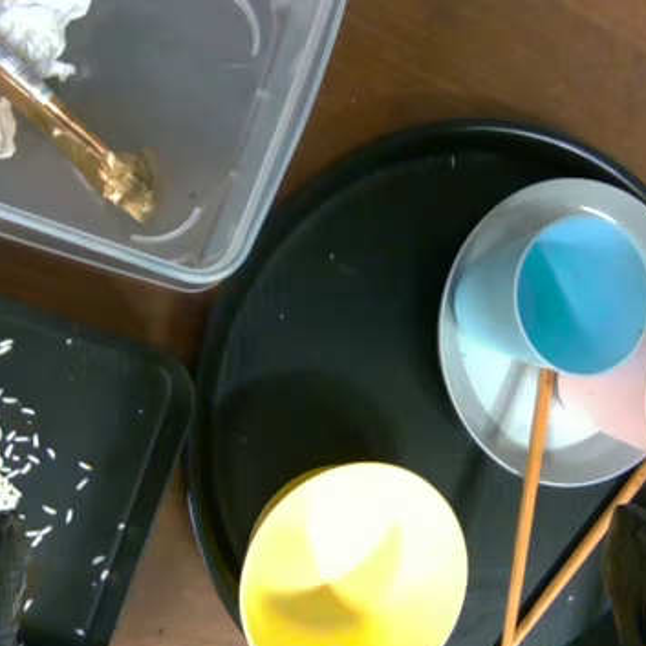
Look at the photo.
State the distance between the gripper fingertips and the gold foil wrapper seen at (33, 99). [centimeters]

24.6

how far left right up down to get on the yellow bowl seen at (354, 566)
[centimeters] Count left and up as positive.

-1.9, -20.0

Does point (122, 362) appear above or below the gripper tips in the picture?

above

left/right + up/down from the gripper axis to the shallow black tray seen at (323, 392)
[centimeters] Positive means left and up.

-0.1, -11.0

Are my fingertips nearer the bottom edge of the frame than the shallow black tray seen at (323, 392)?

yep

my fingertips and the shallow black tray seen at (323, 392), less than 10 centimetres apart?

nope

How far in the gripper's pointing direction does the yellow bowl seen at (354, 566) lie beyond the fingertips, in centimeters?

17.7

